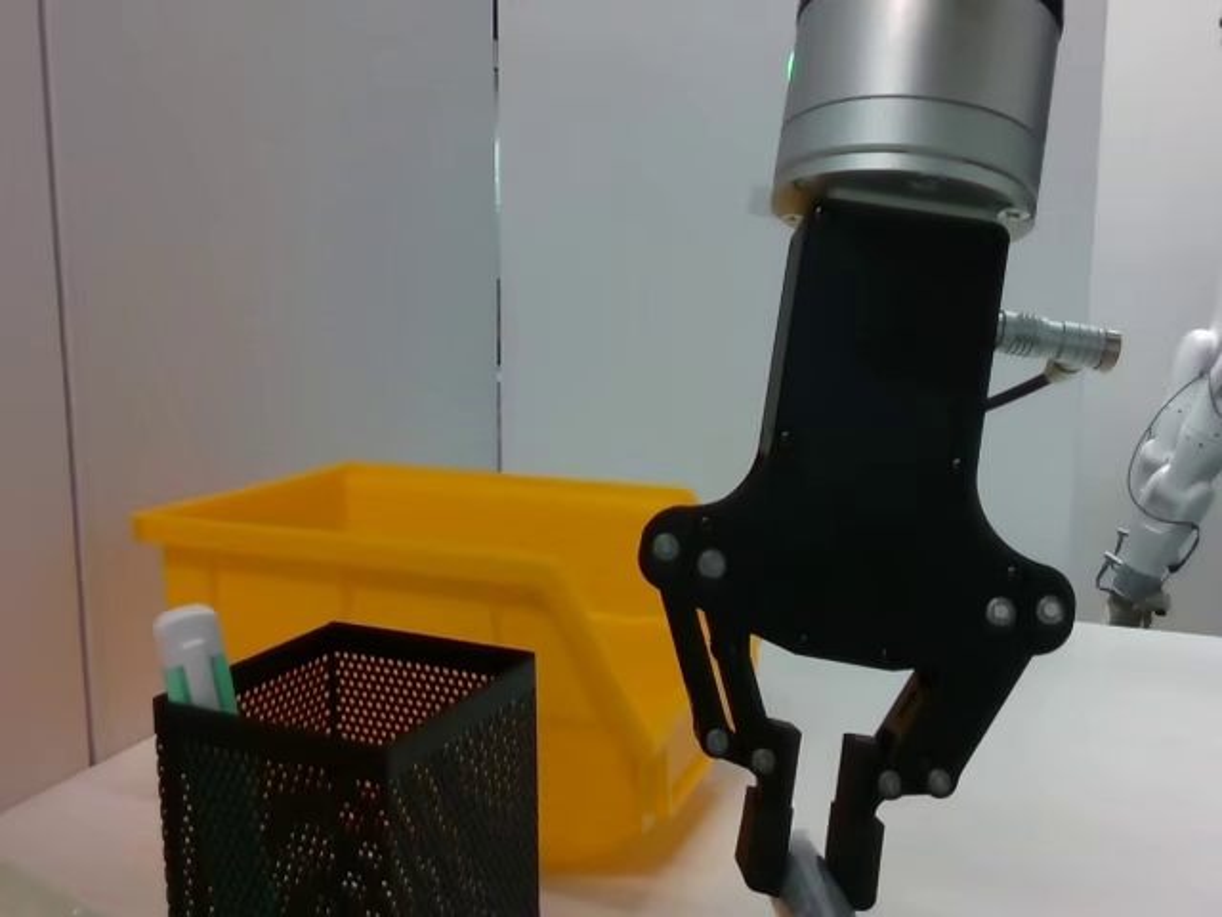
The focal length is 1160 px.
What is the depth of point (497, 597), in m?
0.401
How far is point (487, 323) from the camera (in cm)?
84.9
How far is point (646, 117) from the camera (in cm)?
80.9
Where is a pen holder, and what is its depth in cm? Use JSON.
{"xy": [371, 782], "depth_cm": 26.5}
